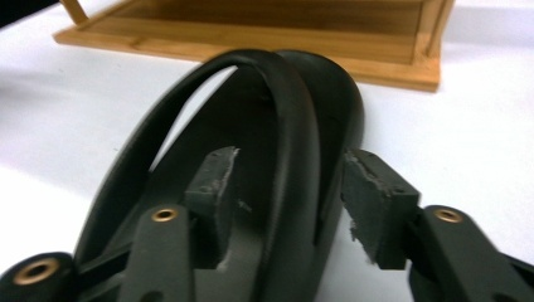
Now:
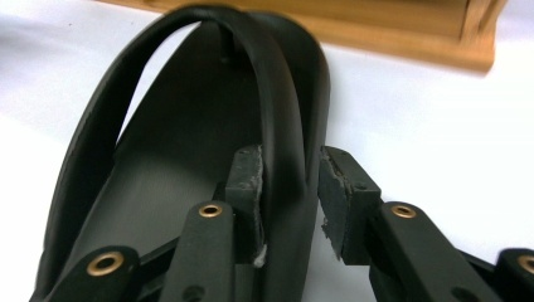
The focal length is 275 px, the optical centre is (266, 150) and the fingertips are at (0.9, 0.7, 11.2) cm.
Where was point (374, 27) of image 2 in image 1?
[337, 57]
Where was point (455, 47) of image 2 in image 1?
[407, 71]
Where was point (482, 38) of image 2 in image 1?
[429, 62]
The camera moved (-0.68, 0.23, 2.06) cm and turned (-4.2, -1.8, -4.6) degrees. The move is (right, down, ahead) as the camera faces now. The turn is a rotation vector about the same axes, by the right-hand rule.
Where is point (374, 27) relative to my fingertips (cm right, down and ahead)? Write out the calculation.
Match in image 1: (337, 57)
Lens distortion: small, but there's too little parallax to triangulate reliably
Depth by eye ≈ 21.8 cm
Right of the camera ≈ 8.7 cm
Down from the camera ≈ -9.9 cm
Offset = (right, down, depth) − fingertips = (8.7, -9.9, 21.8) − (0.9, 0.7, 11.2) = (7.8, -10.6, 10.6) cm
If I closed now, would that point be between the fingertips? no
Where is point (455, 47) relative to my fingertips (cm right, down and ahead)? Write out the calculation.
Match in image 1: (407, 71)
Lens distortion: small
With the camera's turn undone = (407, 71) rotated by (4.2, 1.8, 4.6) degrees = (429, 60)
Parallax in x = 429 − 455 = -26 px
Pixels from centre = 429 − 266 = 163 px
Depth = (focal length × move right − pixels from centre × move ahead) / parallax = (275 × (-0.68) − 163 × 2.06) / (-26) = (-187 − 335.78) / (-26) = -522.78 / (-26) = 20.1 cm
Right of the camera ≈ 14.0 cm
Down from the camera ≈ -7.7 cm
Offset = (right, down, depth) − fingertips = (14.0, -7.7, 20.1) − (0.9, 0.7, 11.2) = (13.1, -8.4, 8.9) cm
If I closed now, would that point be between the fingertips? no
